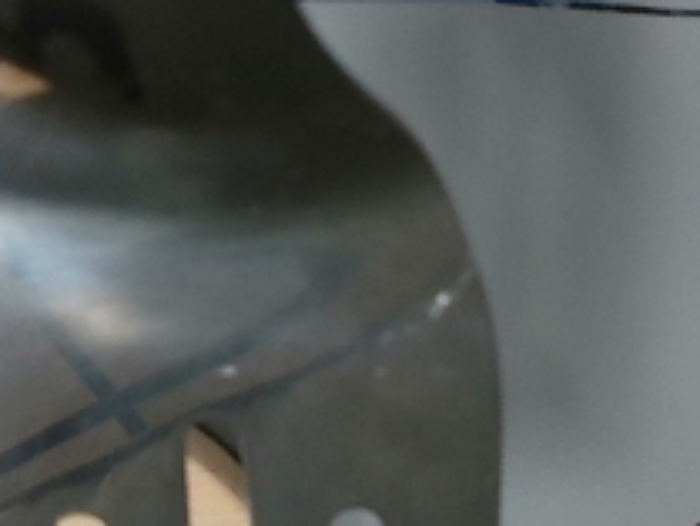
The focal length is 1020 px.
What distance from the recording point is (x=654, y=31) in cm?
15.7

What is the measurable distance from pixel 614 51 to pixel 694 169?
2.5 centimetres

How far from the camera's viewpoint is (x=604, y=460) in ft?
0.649

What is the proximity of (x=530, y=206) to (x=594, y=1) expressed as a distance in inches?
1.39

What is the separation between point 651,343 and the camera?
185mm

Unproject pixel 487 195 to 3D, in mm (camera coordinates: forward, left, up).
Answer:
(170, -23, 11)

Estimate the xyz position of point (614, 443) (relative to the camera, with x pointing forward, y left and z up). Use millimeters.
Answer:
(196, -50, -34)

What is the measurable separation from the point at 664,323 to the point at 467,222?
0.042m

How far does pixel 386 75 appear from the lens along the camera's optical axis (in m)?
0.160

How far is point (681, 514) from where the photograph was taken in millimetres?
205

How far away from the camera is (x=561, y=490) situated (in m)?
0.202

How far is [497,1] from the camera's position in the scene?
15.4cm

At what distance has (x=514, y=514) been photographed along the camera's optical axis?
20.5cm

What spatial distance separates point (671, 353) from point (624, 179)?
37 millimetres

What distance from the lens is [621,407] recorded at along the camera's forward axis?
192 mm

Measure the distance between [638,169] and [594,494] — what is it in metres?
0.070

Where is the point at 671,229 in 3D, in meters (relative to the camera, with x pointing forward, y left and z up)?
(0.173, -0.055, 0.006)
